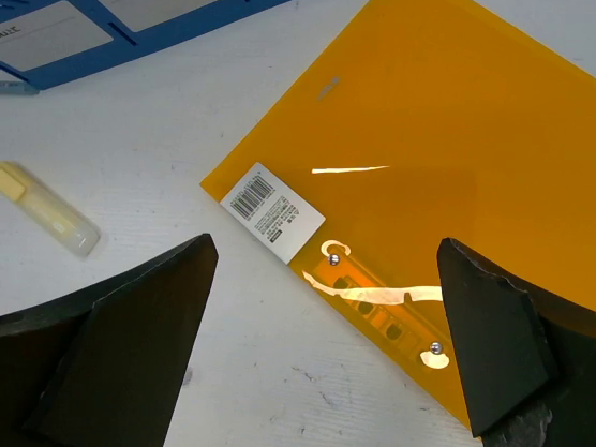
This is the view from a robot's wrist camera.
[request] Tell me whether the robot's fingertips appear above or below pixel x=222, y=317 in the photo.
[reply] Above.
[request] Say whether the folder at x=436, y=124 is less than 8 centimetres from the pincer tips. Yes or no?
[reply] No.
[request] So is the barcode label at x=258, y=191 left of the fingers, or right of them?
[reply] Left.
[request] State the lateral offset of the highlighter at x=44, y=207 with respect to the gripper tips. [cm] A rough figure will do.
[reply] 24 centimetres to the left.
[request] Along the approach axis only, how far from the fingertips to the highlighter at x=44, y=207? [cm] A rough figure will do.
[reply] 13 centimetres.
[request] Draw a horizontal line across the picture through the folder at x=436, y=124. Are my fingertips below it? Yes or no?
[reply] Yes.
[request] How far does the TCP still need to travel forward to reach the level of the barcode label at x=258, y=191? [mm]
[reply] 119 millimetres.
